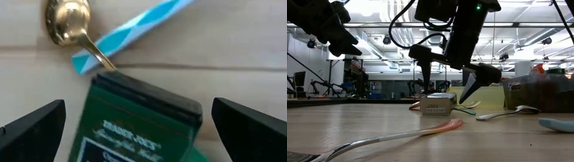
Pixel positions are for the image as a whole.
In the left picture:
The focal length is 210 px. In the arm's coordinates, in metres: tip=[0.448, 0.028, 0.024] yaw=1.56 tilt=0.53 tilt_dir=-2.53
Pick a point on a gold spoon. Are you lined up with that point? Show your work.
Gold spoon: at (69, 15)
Spot straight below the gripper: (144, 111)
Gap right in the picture ≈ -0.061 m
Gap up in the picture ≈ 0.065 m
Picture right, in the arm's axes = (cos(yaw), sin(yaw)) = (cos(1.56), sin(1.56)) = (0.011, 1.000)
Picture up, in the arm's axes = (-sin(yaw), cos(yaw)) = (-1.000, 0.011)
Move = gap right · picture right + gap up · picture up = -0.061 · (0.011, 1.000) + 0.065 · (-1.000, 0.011) = (-0.066, -0.060) m
New position = tip + move = (0.448, 0.028) + (-0.066, -0.060) = (0.382, -0.032) m
Distance to move = √((-0.066)² + (-0.060)²) = 0.089 m
Lined up (within 0.02 m)? 0.089 ≥ 0.02, so no
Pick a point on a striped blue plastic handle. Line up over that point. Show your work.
Striped blue plastic handle: at (169, 2)
Spot straight below the gripper: (144, 111)
Gap right in the picture ≈ 0.011 m
Gap up in the picture ≈ 0.065 m
Picture right, in the arm's axes = (cos(yaw), sin(yaw)) = (cos(1.56), sin(1.56)) = (0.011, 1.000)
Picture up, in the arm's axes = (-sin(yaw), cos(yaw)) = (-1.000, 0.011)
Move = gap right · picture right + gap up · picture up = 0.011 · (0.011, 1.000) + 0.065 · (-1.000, 0.011) = (-0.065, 0.012) m
New position = tip + move = (0.448, 0.028) + (-0.065, 0.012) = (0.383, 0.040) m
Distance to move = √((-0.065)² + 0.012²) = 0.066 m
Lined up to begin with (within 0.02 m)? 0.066 ≥ 0.02, so no
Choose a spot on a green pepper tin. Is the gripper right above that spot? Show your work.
Green pepper tin: at (129, 139)
Spot straight below the gripper: (144, 111)
Gap right in the picture ≈ -0.006 m
Gap up in the picture ≈ -0.013 m
Picture right, in the arm's axes = (cos(yaw), sin(yaw)) = (cos(1.56), sin(1.56)) = (0.011, 1.000)
Picture up, in the arm's axes = (-sin(yaw), cos(yaw)) = (-1.000, 0.011)
Move = gap right · picture right + gap up · picture up = -0.006 · (0.011, 1.000) + (-0.013) · (-1.000, 0.011) = (0.013, -0.006) m
New position = tip + move = (0.448, 0.028) + (0.013, -0.006) = (0.461, 0.022) m
Distance to move = √(0.013² + (-0.006)²) = 0.014 m
Lined up (within 0.02 m)? 0.014 < 0.02, so yes
